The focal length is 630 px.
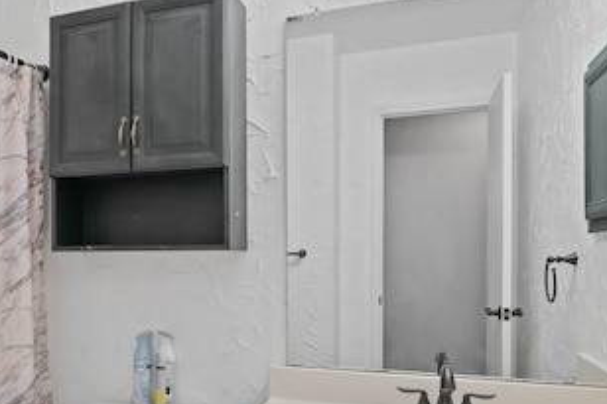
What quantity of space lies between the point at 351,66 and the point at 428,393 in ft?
3.14

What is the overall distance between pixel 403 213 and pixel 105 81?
97 cm

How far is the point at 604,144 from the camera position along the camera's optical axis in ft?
5.84

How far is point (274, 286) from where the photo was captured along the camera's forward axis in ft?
6.43

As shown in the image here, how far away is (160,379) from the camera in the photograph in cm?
195

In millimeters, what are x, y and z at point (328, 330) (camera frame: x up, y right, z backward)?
(-387, 67, -1916)

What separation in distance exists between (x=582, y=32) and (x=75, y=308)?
67.5 inches

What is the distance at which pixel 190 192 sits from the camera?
80.6 inches

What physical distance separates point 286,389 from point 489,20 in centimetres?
118

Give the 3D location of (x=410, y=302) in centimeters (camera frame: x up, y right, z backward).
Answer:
(-29, 29, -188)

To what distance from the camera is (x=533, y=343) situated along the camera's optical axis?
1.82m

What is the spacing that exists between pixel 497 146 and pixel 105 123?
3.66 feet

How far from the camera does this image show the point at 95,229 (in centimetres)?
210

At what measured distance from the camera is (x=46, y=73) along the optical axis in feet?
6.90

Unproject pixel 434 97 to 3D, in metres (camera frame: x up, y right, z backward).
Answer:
(0.28, 0.35, -1.90)

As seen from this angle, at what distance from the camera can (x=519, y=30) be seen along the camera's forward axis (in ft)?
6.20

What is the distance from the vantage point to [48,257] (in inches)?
83.6

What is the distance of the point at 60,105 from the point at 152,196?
42cm
